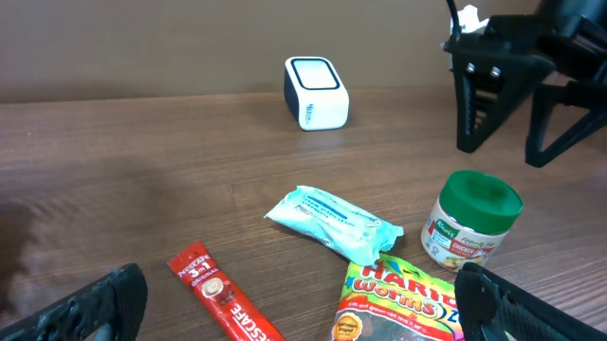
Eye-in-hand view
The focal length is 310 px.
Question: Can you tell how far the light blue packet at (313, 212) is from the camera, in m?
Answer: 0.323 metres

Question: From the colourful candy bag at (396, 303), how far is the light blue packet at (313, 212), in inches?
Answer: 4.7 inches

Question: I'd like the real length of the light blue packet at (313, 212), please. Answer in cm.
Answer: 12.2 centimetres

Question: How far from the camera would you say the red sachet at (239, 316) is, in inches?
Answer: 9.5 inches

